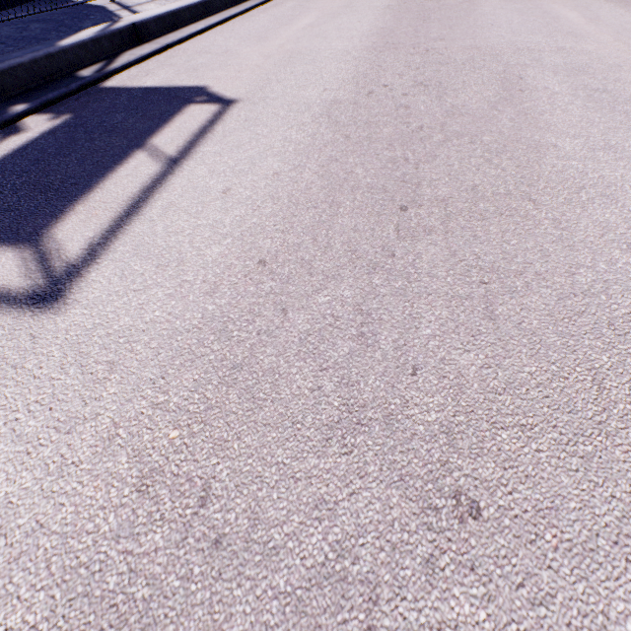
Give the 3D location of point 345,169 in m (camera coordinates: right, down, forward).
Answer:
(0.18, -0.86, 1.86)

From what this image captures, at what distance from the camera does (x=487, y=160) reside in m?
1.84

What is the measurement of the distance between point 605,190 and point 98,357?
2.39 meters

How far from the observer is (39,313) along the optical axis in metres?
1.24

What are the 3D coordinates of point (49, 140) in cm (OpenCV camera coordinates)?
(-201, -132, 238)

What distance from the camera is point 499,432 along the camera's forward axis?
0.86 meters

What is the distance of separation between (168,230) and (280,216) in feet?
1.83

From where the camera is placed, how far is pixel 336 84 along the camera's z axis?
9.52 feet

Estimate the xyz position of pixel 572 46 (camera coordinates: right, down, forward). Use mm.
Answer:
(2689, -2812, 3303)

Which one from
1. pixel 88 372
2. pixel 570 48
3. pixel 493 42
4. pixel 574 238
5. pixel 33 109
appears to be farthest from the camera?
pixel 493 42

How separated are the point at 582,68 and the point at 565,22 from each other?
2.15 meters

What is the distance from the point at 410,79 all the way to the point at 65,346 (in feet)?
11.0

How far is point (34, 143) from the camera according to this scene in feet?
7.75

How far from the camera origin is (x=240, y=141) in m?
2.19

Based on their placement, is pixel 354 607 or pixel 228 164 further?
pixel 228 164

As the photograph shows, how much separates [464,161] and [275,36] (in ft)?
13.7

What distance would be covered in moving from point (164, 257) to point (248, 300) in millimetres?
505

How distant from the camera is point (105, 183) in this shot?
190 centimetres

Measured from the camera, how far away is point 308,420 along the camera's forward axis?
913 millimetres

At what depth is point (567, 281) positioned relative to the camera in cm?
121

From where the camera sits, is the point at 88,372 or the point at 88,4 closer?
the point at 88,372

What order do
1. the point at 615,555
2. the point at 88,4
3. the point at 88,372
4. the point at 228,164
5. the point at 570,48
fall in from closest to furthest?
the point at 615,555 < the point at 88,372 < the point at 228,164 < the point at 570,48 < the point at 88,4

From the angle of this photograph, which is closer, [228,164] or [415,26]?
[228,164]
